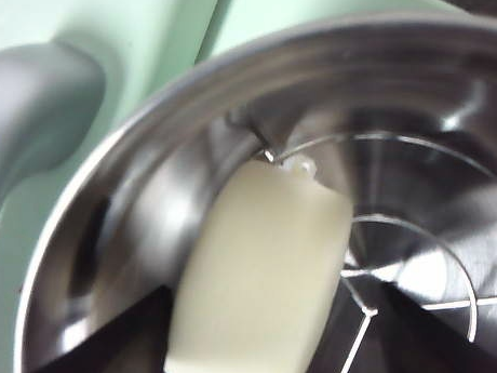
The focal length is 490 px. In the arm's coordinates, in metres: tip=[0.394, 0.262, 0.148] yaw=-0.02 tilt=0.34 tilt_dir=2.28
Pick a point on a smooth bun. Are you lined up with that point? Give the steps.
Smooth bun: pixel (264, 239)
Spot straight below the gripper: (276, 301)
Offset right in the picture: about 0.001 m
Offset up in the picture: about 0.020 m
Picture right, in the arm's axes = (cos(yaw), sin(yaw)) = (cos(-0.02), sin(-0.02)) = (1.000, -0.020)
Picture up, in the arm's axes = (-sin(yaw), cos(yaw)) = (0.020, 1.000)
Move = offset right * picture right + offset up * picture up = 0.001 * (1.000, -0.020) + 0.020 * (0.020, 1.000) = (0.001, 0.020) m
Goal = tip + move = (0.394, 0.262) + (0.001, 0.020) = (0.395, 0.282) m
Distance to move = sqrt(0.001^2 + 0.020^2) = 0.02002 m
Lined up (within 0.02 m)? 0.02002 >= 0.02, so no
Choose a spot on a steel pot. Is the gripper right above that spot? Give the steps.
Steel pot: pixel (437, 35)
Spot straight below the gripper: (276, 301)
Offset right in the picture: about 0.033 m
Offset up in the picture: about 0.060 m
Picture right, in the arm's axes = (cos(yaw), sin(yaw)) = (cos(-0.02), sin(-0.02)) = (1.000, -0.020)
Picture up, in the arm's axes = (-sin(yaw), cos(yaw)) = (0.020, 1.000)
Move = offset right * picture right + offset up * picture up = 0.033 * (1.000, -0.020) + 0.060 * (0.020, 1.000) = (0.034, 0.059) m
Goal = tip + move = (0.394, 0.262) + (0.034, 0.059) = (0.428, 0.321) m
Distance to move = sqrt(0.034^2 + 0.059^2) = 0.068 m
Lined up (within 0.02 m)? 0.068 >= 0.02, so no
